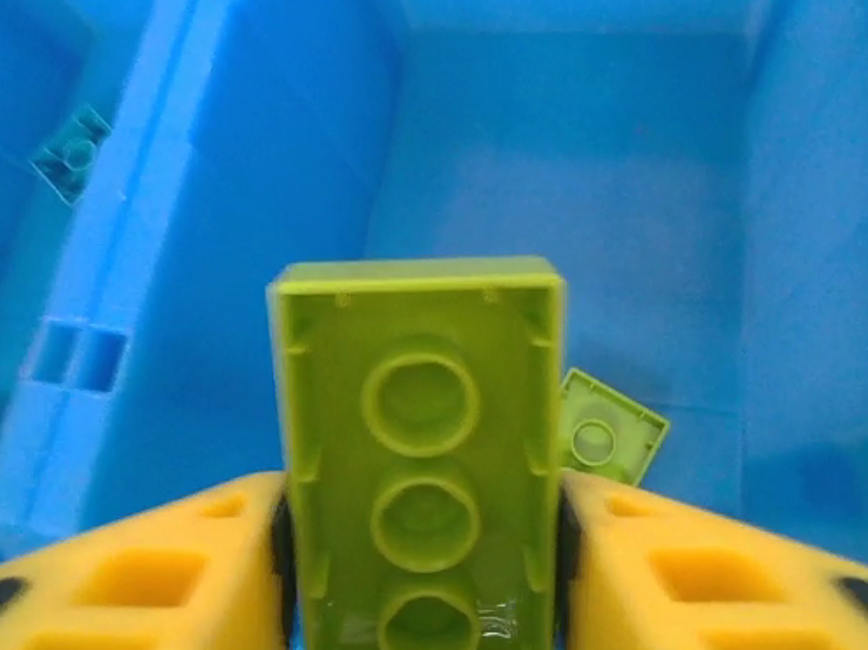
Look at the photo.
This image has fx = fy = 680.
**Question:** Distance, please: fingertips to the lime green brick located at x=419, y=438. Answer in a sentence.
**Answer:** The Euclidean distance from the gripper fingertips to the lime green brick located at x=419, y=438 is 1.8 centimeters.

